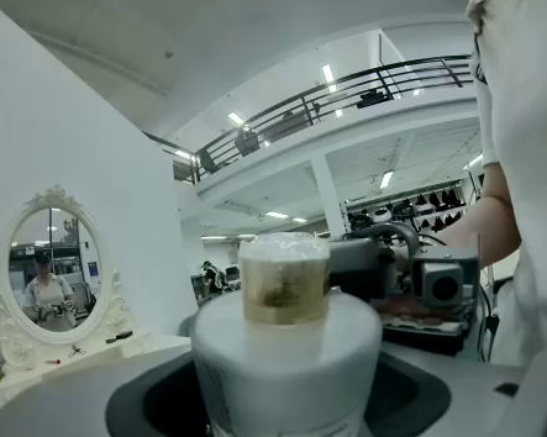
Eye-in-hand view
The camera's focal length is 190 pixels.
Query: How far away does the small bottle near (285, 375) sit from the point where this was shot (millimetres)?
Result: 47 millimetres
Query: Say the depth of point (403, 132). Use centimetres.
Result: 241.6 centimetres
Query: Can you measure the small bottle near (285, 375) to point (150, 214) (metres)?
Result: 1.295 metres
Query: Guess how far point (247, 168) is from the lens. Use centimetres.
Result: 328.2 centimetres
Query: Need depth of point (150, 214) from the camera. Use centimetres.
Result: 107.2 centimetres
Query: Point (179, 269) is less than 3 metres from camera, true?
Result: yes
